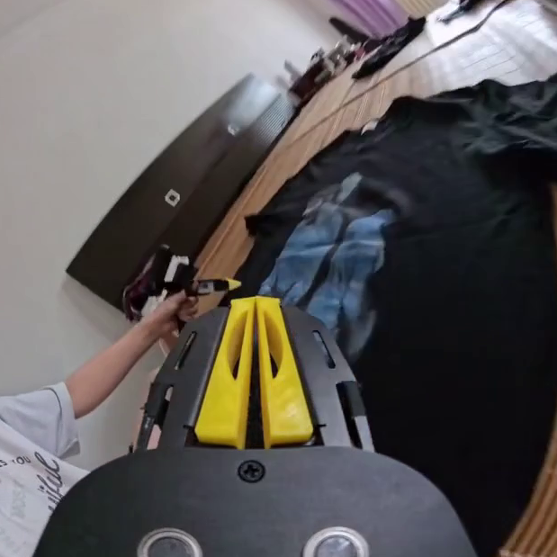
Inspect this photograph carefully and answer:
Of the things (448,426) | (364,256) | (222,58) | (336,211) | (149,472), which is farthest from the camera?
(222,58)

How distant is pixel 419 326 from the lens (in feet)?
0.942

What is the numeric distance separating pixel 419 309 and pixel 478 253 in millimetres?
106

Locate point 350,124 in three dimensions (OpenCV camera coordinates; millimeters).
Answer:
(284, -576, 843)

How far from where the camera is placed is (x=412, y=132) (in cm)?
52.5

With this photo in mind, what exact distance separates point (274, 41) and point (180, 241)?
278.0 cm

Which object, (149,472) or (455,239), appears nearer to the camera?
(149,472)

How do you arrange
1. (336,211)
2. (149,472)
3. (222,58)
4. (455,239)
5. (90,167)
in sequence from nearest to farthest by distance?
1. (149,472)
2. (455,239)
3. (336,211)
4. (90,167)
5. (222,58)

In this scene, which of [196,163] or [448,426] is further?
[196,163]

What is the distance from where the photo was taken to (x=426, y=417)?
0.219 m

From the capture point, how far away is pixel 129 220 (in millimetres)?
1540

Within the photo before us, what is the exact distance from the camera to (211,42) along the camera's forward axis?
1.904 m

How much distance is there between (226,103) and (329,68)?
1081 mm

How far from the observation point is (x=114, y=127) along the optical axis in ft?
4.900

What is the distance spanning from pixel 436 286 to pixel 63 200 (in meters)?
2.060

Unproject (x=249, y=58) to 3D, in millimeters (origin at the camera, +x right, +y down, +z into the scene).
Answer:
(-255, -2384, 2119)

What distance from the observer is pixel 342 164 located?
2.352 ft

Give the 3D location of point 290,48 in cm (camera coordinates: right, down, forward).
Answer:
(22.1, -286.9, 240.0)

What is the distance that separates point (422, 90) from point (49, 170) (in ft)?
7.239

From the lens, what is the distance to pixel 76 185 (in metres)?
1.364

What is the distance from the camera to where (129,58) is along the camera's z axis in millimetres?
1492

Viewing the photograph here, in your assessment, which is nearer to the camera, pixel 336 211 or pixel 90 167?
pixel 336 211

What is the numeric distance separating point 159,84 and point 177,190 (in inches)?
42.58
